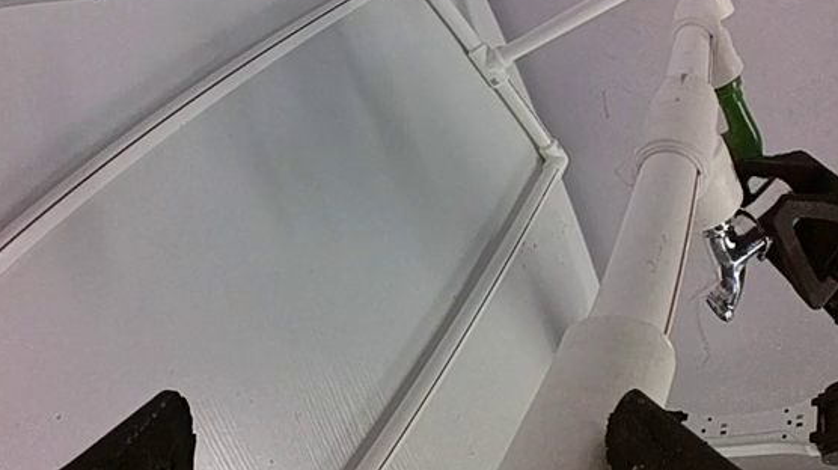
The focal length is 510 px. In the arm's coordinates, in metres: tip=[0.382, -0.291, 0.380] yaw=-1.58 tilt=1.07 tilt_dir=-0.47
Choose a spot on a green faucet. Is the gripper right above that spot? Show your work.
Green faucet: pixel (736, 118)
Spot straight below the gripper: (121, 379)
Offset right in the image ≈ 0.267 m
Offset up in the image ≈ 0.163 m
Image right, in the arm's axes = (cos(yaw), sin(yaw)) = (cos(-1.58), sin(-1.58)) = (-0.009, -1.000)
Image up, in the arm's axes = (-sin(yaw), cos(yaw)) = (1.000, -0.009)
Move = offset right × image right + offset up × image up = 0.267 × (-0.009, -1.000) + 0.163 × (1.000, -0.009) = (0.161, -0.268) m
Target = tip + move = (0.382, -0.291) + (0.161, -0.268) = (0.543, -0.559) m
Distance to move = √(0.161² + (-0.268)²) = 0.313 m
Lined up (within 0.02 m)? 0.313 ≥ 0.02, so no
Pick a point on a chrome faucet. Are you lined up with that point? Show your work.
Chrome faucet: pixel (731, 262)
Spot straight below the gripper: (121, 379)
Offset right in the image ≈ 0.209 m
Offset up in the image ≈ 0.059 m
Image right, in the arm's axes = (cos(yaw), sin(yaw)) = (cos(-1.58), sin(-1.58)) = (-0.009, -1.000)
Image up, in the arm's axes = (-sin(yaw), cos(yaw)) = (1.000, -0.009)
Move = offset right × image right + offset up × image up = 0.209 × (-0.009, -1.000) + 0.059 × (1.000, -0.009) = (0.057, -0.210) m
Target = tip + move = (0.382, -0.291) + (0.057, -0.210) = (0.439, -0.501) m
Distance to move = √(0.057² + (-0.210)²) = 0.218 m
Lined up (within 0.02 m)? 0.218 ≥ 0.02, so no
